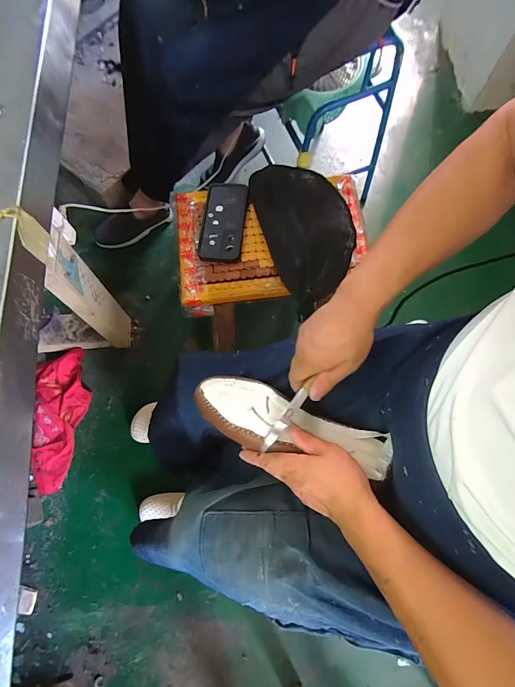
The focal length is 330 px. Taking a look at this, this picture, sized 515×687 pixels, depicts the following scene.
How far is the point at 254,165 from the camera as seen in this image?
1.31 meters

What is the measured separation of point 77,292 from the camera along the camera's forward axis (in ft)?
2.33

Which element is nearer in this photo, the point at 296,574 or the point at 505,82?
the point at 296,574

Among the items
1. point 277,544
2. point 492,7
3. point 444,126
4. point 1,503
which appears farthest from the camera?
point 444,126

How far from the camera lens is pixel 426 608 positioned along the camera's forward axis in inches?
10.62

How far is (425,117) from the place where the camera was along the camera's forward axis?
1523mm

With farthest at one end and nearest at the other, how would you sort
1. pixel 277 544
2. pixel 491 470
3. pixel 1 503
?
pixel 277 544, pixel 1 503, pixel 491 470

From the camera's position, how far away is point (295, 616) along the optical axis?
373 millimetres

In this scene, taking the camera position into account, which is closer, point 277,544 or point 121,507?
point 277,544

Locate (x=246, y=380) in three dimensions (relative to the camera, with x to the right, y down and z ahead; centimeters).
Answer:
(-1.7, 5.5, 45.8)

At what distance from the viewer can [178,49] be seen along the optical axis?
2.488 feet

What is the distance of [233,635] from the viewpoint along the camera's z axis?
79.2 centimetres

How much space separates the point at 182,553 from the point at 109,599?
636 millimetres

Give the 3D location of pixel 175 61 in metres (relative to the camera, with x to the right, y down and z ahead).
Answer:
(-0.179, -0.596, 0.761)

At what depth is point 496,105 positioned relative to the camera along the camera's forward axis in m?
1.39

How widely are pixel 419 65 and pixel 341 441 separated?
2.05m

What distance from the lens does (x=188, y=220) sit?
26.19 inches

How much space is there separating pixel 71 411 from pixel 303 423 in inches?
32.77

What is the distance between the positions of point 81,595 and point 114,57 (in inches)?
77.78

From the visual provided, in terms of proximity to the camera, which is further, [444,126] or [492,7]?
[444,126]

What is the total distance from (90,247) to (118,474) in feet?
2.60

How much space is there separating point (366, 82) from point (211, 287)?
739mm

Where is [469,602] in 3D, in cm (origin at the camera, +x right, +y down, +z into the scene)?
(17.9, 22.0, 27.0)
